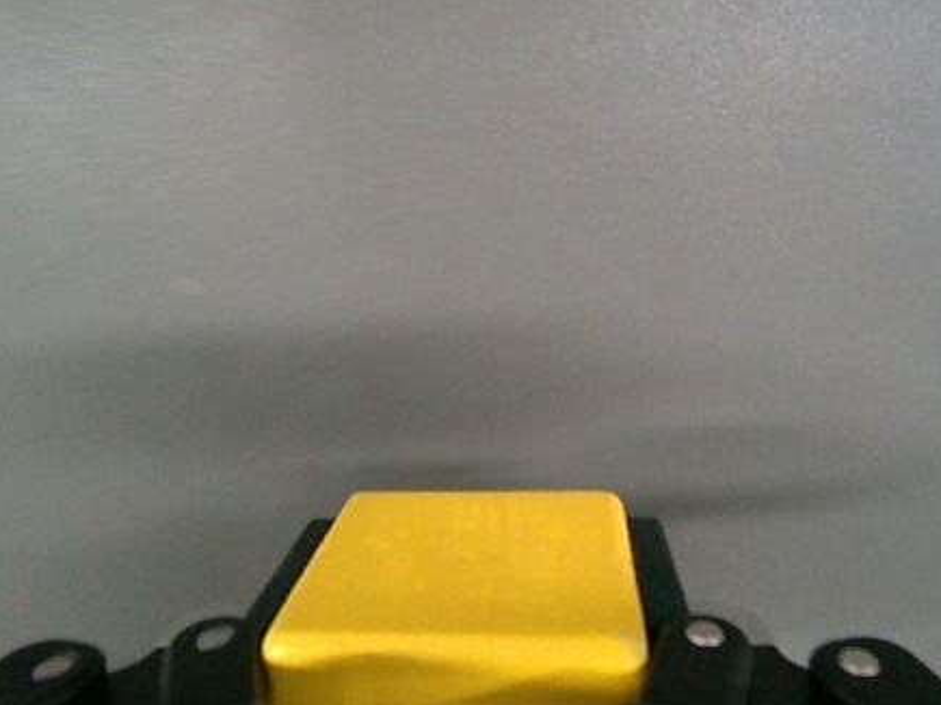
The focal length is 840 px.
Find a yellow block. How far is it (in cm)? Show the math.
Position in the image: (455, 647)
Edges: (264, 642), (645, 642)
Span in the image = 645 − 264 = 381 px
Actual span ≈ 4.8 cm
Distance from the camera = focal length × actual span ÷ span in the image = 840 × 4.8 ÷ 381 = 10.6 cm
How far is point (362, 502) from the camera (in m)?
0.142
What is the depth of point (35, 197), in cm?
21.6
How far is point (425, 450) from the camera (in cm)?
22.4
